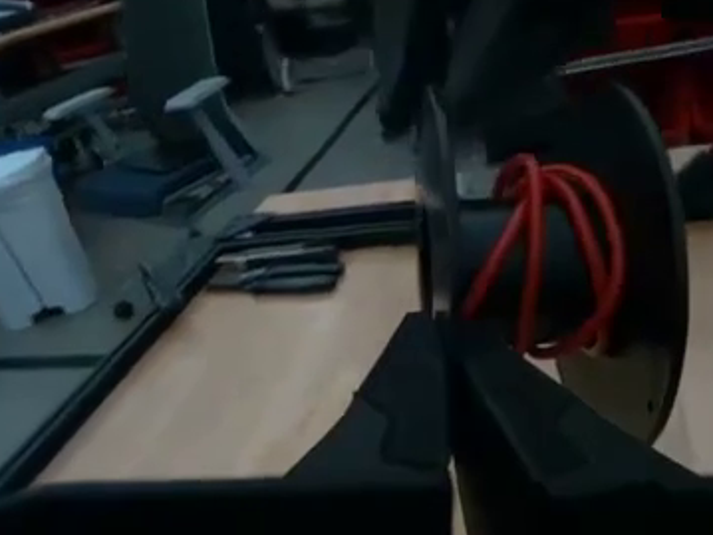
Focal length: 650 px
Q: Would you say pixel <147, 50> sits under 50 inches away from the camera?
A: No
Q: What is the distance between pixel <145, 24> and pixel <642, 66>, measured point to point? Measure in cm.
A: 159.3 centimeters
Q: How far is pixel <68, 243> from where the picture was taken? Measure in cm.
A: 249.1 centimeters
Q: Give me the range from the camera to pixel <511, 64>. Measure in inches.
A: 6.6 inches
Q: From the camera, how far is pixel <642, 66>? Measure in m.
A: 1.774 meters
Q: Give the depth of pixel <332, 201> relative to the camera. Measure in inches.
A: 33.1 inches
